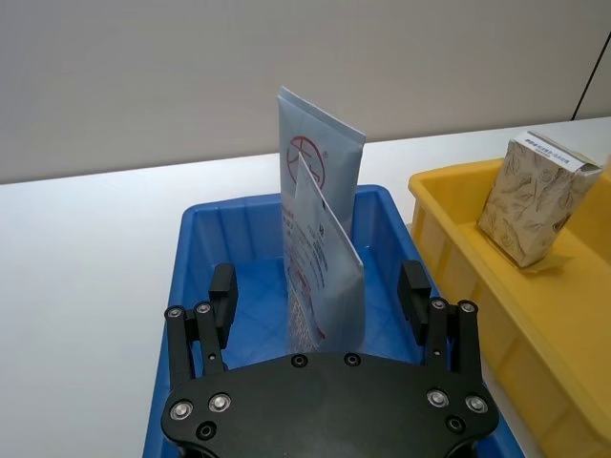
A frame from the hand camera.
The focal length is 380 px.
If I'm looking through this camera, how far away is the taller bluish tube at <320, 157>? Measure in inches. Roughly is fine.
It's about 9 inches away.
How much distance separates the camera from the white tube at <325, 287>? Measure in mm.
Estimated at 167 millimeters.
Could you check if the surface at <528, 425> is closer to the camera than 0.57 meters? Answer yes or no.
yes
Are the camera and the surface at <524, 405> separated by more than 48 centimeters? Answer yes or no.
no
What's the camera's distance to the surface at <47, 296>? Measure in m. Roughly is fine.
0.35 meters or so.
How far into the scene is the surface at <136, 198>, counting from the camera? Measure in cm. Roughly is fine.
Roughly 45 centimeters.
